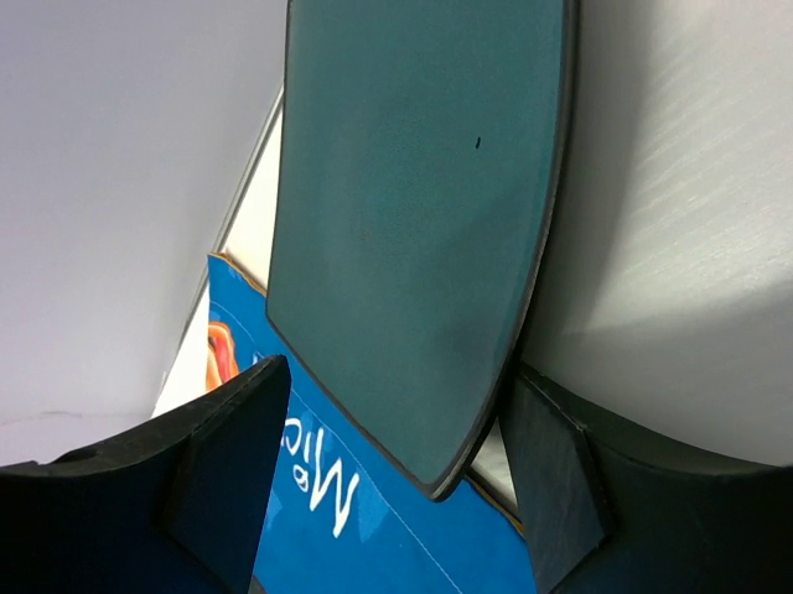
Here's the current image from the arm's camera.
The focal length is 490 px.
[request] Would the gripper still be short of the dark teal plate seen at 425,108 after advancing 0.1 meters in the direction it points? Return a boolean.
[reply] False
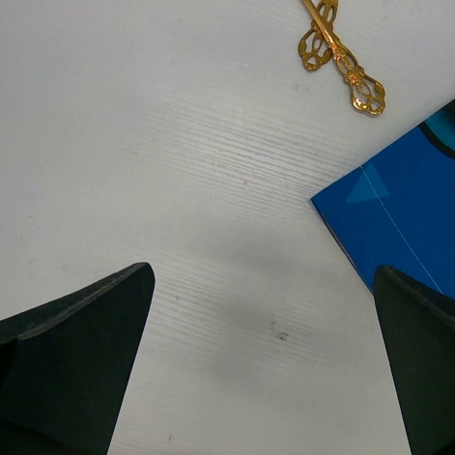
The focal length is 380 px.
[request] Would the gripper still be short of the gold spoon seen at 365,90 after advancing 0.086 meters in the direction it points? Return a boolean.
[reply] True
